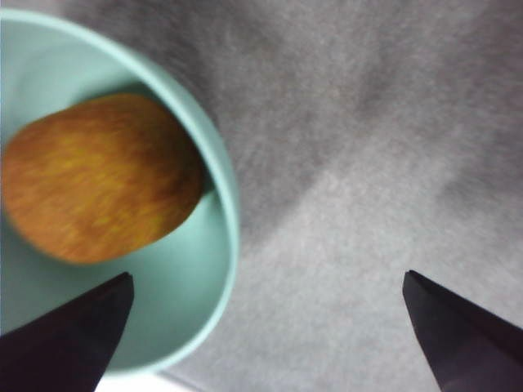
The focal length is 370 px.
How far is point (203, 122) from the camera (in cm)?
10.9
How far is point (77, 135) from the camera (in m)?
0.117
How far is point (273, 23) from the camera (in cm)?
13.5
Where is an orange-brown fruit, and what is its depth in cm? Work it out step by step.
Location: (97, 175)
Opposite edges: (71, 106), (130, 252)
Span in pixels = sqrt((130 - 71)^2 + (252 - 106)^2) = 157 px
True span ≈ 5.3 cm
Depth = focal length * true span / span in pixels = 370 * 5.3 / 157 = 12.5 cm
